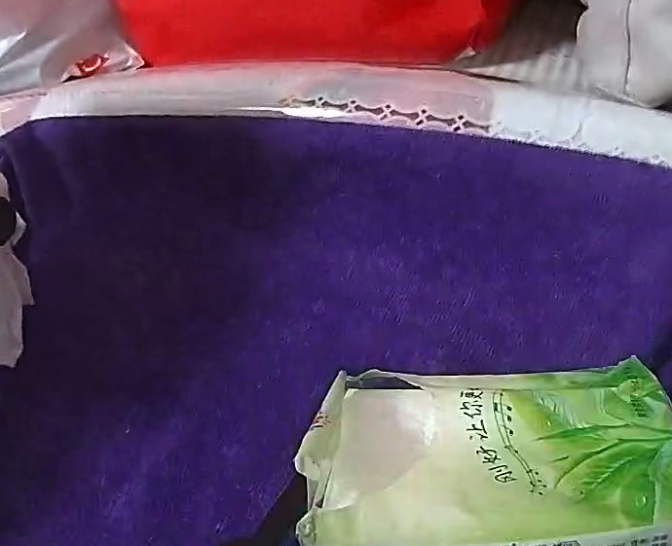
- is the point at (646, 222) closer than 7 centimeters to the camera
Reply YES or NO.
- NO
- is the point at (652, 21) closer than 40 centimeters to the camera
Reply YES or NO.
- YES
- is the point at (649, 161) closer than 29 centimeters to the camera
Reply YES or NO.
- YES
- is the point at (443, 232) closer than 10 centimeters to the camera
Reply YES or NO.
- NO
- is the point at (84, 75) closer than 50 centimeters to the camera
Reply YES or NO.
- YES
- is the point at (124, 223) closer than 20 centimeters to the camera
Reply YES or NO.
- NO
